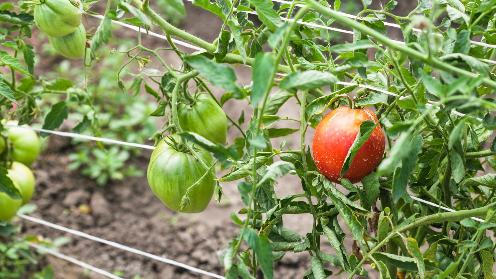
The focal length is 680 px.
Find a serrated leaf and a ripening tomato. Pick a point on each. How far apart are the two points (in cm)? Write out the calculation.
Serrated leaf: pixel (307, 80), depth ≈ 62.5 cm
Ripening tomato: pixel (341, 141), depth ≈ 75.3 cm
Offset across the image ≈ 7.6 cm
Depth offset = 75.3 - 62.5 = 12.8 cm
Straight-line distance = √(offset across the image² + depth offset²) = √(7.6² + 12.8²) = 14.9 cm
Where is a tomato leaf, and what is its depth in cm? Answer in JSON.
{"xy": [406, 167], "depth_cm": 65.5}
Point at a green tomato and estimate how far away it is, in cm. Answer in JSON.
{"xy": [179, 177], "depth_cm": 82.4}
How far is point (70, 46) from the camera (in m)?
0.943
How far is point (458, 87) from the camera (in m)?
0.621
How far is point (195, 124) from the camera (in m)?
0.877
